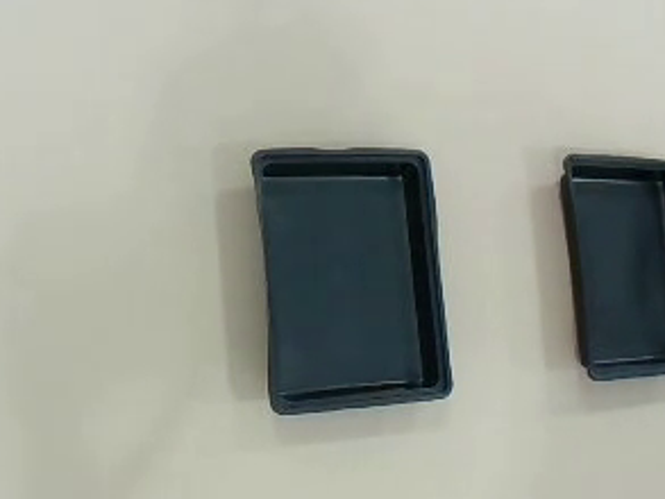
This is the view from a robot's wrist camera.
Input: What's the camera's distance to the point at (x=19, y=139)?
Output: ~56.7 cm.
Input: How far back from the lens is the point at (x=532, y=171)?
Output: ~68.2 cm.
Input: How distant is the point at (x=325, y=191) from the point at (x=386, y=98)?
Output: ~9.7 cm.
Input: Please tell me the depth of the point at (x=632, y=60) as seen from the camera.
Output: ~73.7 cm.
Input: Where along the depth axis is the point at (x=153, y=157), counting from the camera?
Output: ~59.3 cm.
